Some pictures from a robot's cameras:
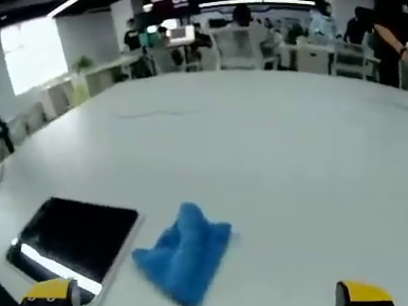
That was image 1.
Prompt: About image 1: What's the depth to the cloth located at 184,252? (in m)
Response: 0.21 m

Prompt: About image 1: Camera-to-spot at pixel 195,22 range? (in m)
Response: 2.78 m

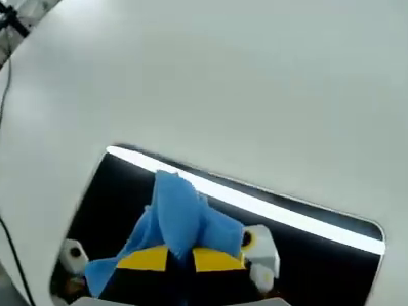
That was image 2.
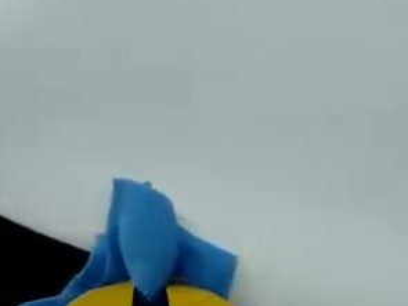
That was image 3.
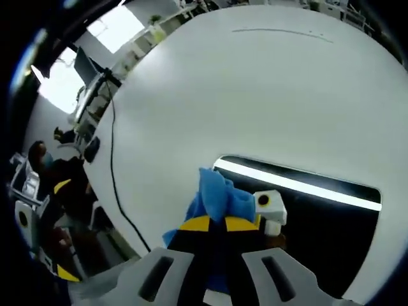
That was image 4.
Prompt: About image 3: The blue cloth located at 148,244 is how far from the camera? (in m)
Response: 0.11 m

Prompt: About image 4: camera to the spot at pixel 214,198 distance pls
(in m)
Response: 0.11 m

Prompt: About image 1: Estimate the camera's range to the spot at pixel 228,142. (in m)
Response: 0.45 m

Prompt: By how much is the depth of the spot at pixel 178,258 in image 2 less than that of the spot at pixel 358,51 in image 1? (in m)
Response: 1.87 m

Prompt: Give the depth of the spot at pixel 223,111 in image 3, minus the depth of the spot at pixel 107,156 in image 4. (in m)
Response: -0.11 m

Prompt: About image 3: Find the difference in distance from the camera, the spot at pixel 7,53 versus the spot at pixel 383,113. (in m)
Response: 0.03 m

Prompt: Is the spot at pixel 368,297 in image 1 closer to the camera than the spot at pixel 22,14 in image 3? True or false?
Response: True

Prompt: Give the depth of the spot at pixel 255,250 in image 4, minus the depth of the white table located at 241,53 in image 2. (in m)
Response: -0.13 m

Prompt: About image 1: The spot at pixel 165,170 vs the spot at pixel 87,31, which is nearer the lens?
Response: The spot at pixel 165,170

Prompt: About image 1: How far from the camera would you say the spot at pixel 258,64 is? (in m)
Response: 1.98 m

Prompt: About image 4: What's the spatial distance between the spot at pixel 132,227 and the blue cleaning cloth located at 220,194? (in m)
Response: 0.17 m

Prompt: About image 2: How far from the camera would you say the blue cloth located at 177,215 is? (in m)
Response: 0.11 m

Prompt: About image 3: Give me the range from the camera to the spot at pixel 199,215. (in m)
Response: 0.14 m

